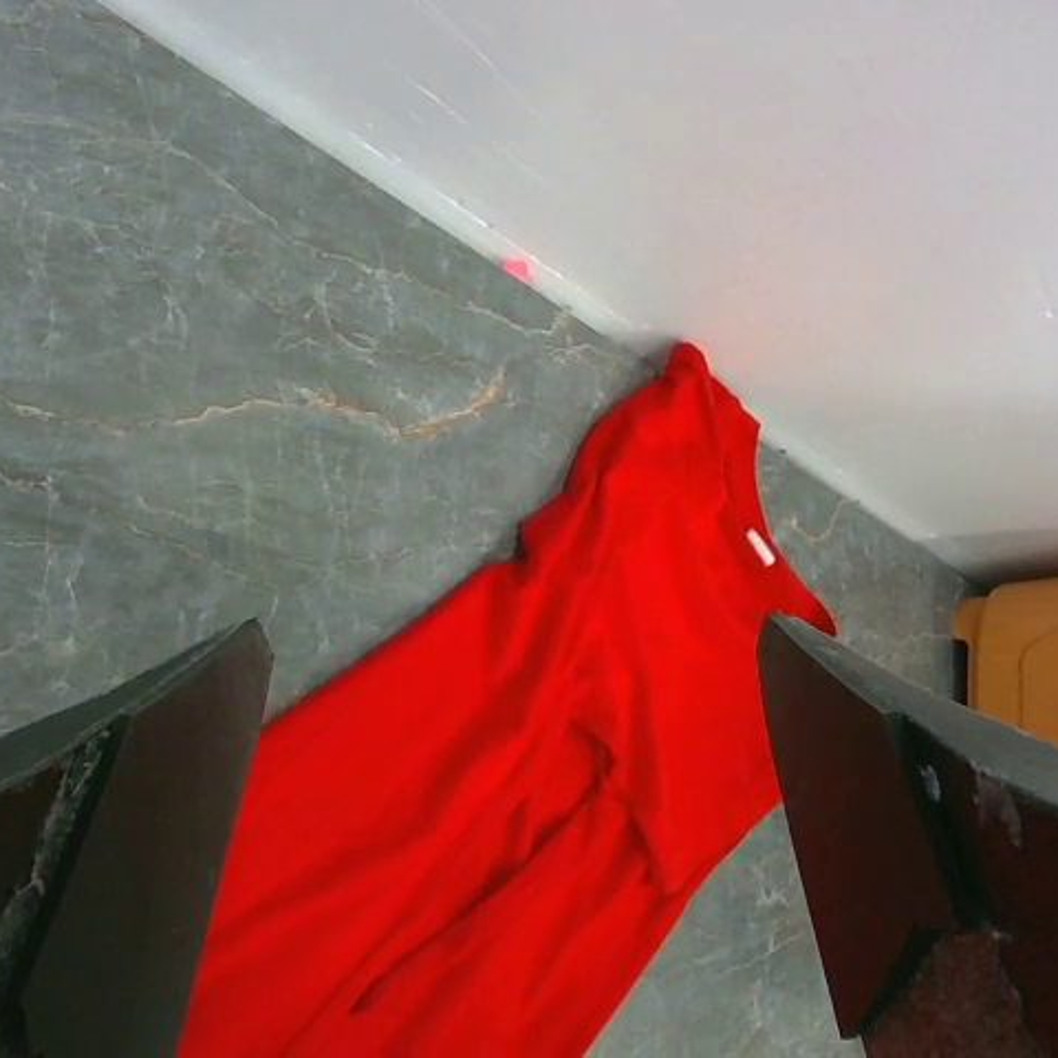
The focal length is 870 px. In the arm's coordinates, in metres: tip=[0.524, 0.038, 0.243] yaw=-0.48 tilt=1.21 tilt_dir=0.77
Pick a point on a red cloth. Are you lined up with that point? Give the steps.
Red cloth: at (486, 821)
Going straight down, the gripper lands at: (130, 684)
Offset right in the image ≈ 0.165 m
Offset up in the image ≈ -0.061 m
Image right, in the arm's axes = (cos(yaw), sin(yaw)) = (cos(-0.48), sin(-0.48)) = (0.887, -0.462)
Image up, in the arm's axes = (-sin(yaw), cos(yaw)) = (0.462, 0.887)
Move = offset right * image right + offset up * image up = 0.165 * (0.887, -0.462) + (-0.061) * (0.462, 0.887) = (0.118, -0.130) m
Target = tip + move = (0.524, 0.038) + (0.118, -0.130) = (0.642, -0.092) m
Distance to move = sqrt(0.118^2 + (-0.130)^2) = 0.176 m
Lined up (within 0.02 m)? 0.176 >= 0.02, so no
